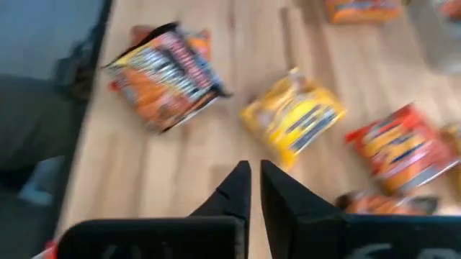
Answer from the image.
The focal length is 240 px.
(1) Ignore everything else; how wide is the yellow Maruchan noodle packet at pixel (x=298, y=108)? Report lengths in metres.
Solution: 0.10
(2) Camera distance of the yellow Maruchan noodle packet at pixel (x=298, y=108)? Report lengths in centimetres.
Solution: 35
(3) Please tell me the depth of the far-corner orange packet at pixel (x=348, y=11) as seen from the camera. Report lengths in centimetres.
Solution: 43
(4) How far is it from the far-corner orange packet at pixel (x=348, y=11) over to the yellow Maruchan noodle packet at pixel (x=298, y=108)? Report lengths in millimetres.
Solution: 240
